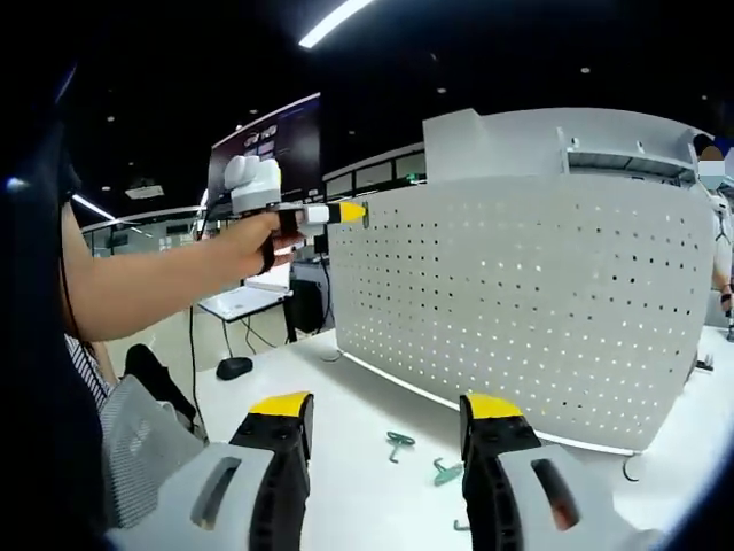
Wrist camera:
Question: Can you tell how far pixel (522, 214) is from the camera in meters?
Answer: 0.255 metres

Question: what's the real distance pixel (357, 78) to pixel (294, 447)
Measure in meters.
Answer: 2.847 metres

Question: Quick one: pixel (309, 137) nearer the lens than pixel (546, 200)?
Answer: nope

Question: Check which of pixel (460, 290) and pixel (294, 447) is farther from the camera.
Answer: pixel (460, 290)

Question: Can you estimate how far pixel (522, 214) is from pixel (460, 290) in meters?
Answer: 0.141 metres

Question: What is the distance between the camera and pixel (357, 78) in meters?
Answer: 1.870 metres

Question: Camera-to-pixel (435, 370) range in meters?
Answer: 0.396 metres

